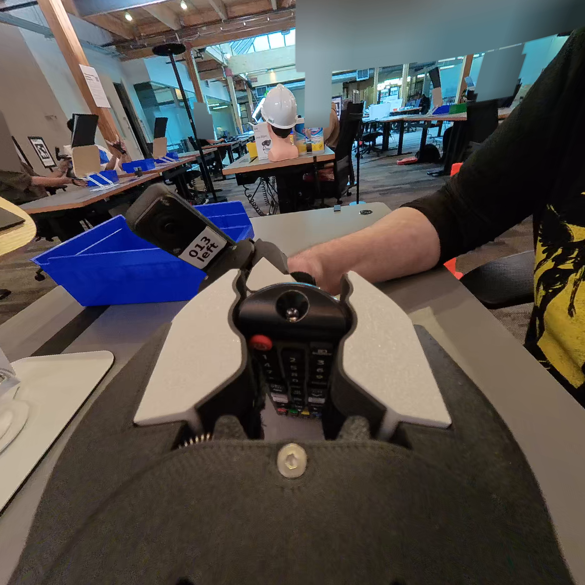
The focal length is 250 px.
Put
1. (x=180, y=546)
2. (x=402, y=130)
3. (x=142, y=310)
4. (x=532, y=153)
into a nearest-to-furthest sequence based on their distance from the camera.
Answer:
(x=180, y=546)
(x=532, y=153)
(x=142, y=310)
(x=402, y=130)

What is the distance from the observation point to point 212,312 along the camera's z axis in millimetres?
95

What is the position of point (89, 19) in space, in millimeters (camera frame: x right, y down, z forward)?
(-3637, -4886, 4395)

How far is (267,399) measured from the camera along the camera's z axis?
24.3 centimetres

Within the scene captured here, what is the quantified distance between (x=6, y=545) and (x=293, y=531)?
0.937 feet

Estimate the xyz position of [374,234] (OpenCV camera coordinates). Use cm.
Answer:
(11.0, -7.8, 33.0)

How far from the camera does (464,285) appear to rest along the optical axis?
13.69 inches

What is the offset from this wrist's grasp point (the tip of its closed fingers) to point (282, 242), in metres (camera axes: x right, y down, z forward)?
(-0.024, -0.101, 0.411)

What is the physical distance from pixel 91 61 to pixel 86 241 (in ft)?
24.052

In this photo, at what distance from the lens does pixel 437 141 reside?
4.528 meters

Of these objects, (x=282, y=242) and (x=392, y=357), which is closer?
(x=392, y=357)

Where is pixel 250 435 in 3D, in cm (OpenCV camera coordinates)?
(-3.6, 12.2, 20.9)

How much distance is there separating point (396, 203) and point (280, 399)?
3307mm

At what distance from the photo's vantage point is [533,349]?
0.951ft

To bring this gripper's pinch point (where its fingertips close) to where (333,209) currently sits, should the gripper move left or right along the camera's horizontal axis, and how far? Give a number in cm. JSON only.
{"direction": "right", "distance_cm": 11.6}

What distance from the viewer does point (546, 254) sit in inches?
10.36

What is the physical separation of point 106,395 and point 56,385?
331 millimetres

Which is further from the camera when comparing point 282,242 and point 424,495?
point 282,242

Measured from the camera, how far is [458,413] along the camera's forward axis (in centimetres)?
6.1

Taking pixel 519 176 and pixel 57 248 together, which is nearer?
pixel 519 176

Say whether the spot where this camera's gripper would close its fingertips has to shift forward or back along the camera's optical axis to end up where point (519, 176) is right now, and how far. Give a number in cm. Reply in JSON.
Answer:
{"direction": "forward", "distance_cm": 13.6}

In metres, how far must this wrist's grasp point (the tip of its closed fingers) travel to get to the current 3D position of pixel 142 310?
0.361

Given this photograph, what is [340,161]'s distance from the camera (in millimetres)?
2071

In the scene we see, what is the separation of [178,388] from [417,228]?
1.167 feet

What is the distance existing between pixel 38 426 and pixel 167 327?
0.967 ft

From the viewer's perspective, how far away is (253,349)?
0.099 metres

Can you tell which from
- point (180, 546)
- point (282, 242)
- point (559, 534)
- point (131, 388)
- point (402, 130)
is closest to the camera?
point (180, 546)
